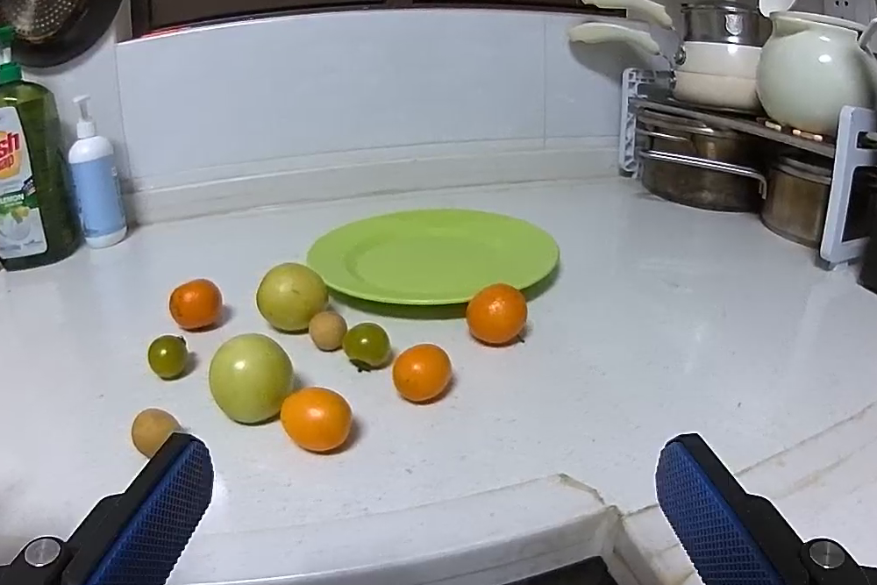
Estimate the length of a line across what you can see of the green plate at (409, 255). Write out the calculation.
True size ≈ 21.5 cm
Edge pixels: (307, 262), (557, 252)
Size in pixels = √((557 - 307)² + (262 - 252)²) = 250 px
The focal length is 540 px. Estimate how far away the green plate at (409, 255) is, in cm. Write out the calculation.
Depth = focal length · true size / size in pixels = 540 · 21.5 / 250 = 46.4 cm
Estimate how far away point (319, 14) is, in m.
0.630
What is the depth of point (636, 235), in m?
0.552
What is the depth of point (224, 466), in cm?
25.2
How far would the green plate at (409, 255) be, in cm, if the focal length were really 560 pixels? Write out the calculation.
Depth = focal length · true size / size in pixels = 560 · 21.5 / 250 = 48.2 cm
